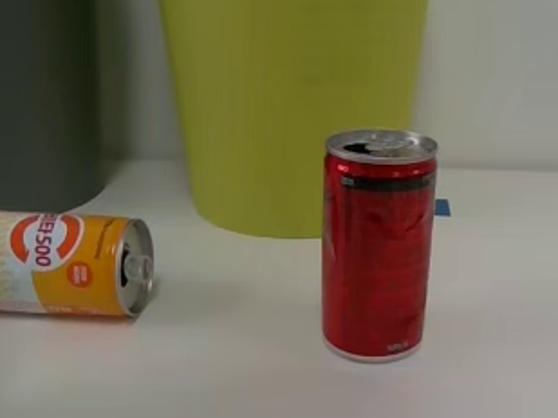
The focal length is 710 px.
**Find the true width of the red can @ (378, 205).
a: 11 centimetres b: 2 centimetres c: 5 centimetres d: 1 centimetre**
c

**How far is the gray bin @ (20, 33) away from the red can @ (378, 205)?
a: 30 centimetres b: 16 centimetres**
a

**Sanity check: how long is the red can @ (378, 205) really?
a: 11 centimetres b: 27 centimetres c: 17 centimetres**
a

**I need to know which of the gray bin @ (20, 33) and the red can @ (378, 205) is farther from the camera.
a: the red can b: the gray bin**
b

